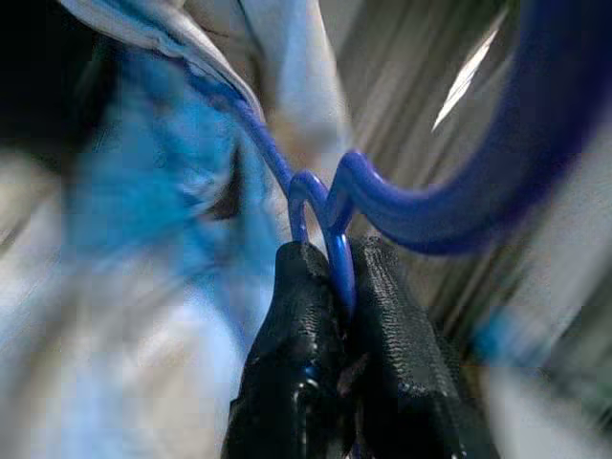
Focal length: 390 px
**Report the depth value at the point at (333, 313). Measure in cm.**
About 6.6 cm from the camera.

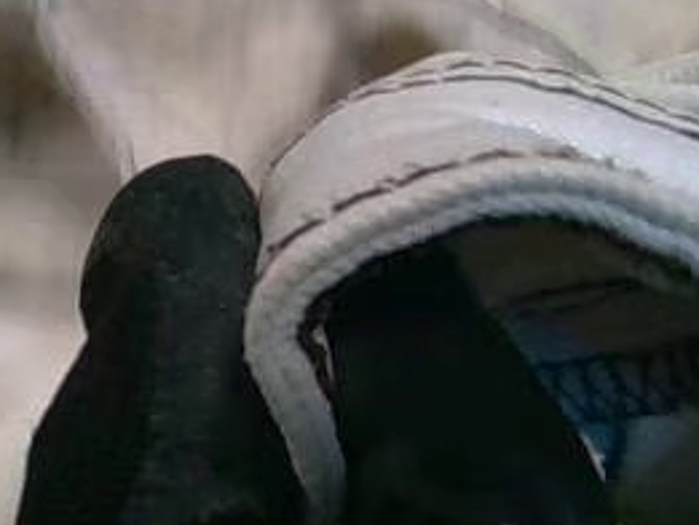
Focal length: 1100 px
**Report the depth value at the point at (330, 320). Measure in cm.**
About 6.8 cm from the camera.

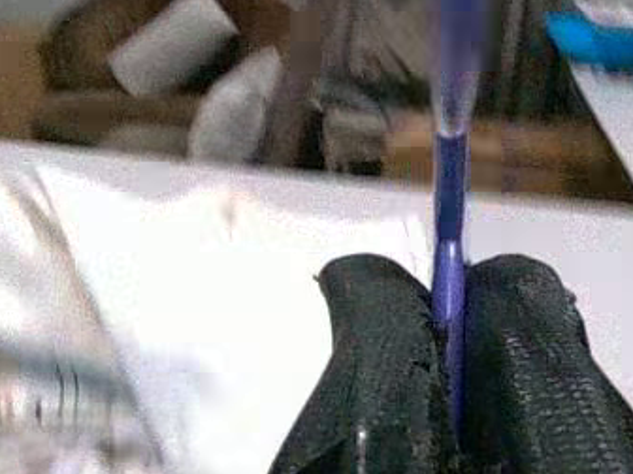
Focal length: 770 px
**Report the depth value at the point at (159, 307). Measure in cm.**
About 27.9 cm from the camera.

